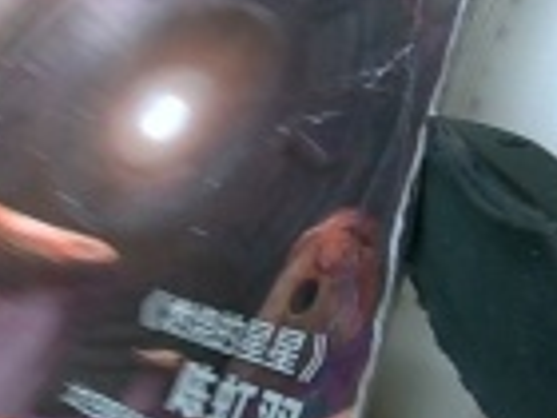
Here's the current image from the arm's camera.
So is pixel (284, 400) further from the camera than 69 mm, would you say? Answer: Yep
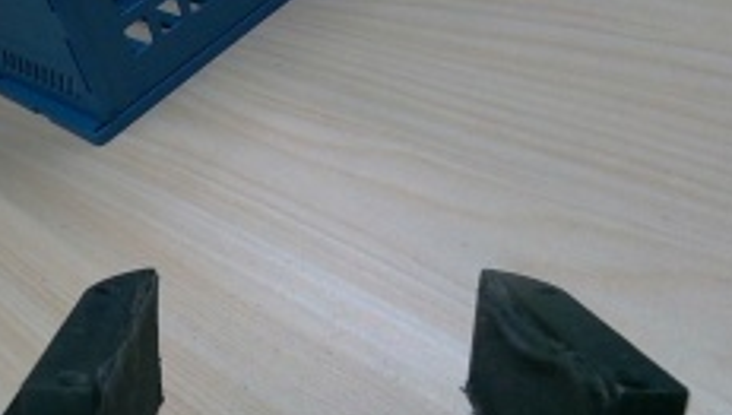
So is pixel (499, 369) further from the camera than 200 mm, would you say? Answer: Nope
